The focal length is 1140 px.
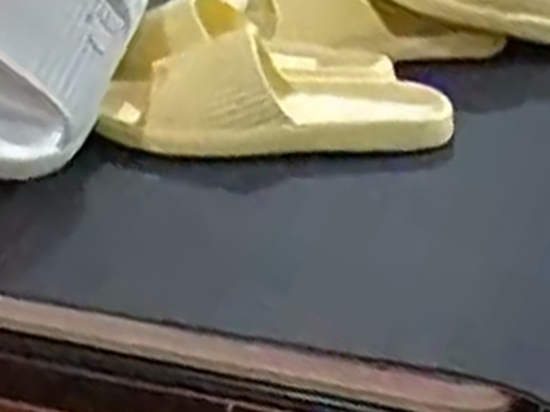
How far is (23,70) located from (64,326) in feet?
0.525

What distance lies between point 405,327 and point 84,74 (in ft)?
0.881

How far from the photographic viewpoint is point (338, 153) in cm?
76.6

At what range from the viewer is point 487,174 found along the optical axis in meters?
0.763

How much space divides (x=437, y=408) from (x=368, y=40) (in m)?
0.500

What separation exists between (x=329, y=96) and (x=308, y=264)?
4.96 inches

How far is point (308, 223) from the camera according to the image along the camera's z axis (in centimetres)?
76.1

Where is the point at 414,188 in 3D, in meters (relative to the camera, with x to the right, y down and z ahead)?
(0.094, -0.012, 0.763)

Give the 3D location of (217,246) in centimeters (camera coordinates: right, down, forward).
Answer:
(-3.8, 2.6, 76.9)

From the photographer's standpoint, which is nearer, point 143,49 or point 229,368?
point 229,368

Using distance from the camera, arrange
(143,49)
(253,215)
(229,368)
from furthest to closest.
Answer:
(143,49)
(253,215)
(229,368)

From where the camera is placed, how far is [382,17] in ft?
3.106

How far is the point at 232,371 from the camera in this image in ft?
1.839

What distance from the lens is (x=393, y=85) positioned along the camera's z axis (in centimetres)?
81.6

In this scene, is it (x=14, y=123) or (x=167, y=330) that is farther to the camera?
(x=14, y=123)

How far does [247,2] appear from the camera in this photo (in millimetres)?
1039

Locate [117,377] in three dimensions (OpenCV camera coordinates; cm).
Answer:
(-7.7, 8.5, 58.2)

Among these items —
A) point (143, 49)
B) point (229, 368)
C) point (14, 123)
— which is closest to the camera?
point (229, 368)

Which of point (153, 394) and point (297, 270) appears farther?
point (297, 270)

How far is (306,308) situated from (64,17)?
25.4 cm

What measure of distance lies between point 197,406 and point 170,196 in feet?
0.713

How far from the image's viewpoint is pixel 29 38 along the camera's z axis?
2.148 feet

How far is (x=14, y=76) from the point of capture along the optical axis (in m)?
0.674
